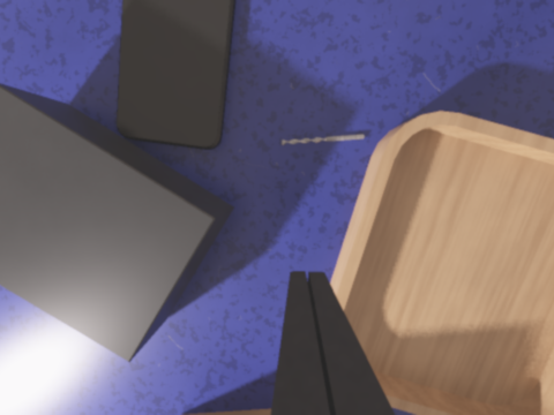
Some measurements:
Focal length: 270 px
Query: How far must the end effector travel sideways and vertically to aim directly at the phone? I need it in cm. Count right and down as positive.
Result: (-7.7, -6.3)
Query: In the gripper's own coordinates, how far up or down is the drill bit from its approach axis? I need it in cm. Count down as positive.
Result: -2.2
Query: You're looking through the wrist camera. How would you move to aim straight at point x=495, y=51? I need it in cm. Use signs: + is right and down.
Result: (13.1, -7.5)
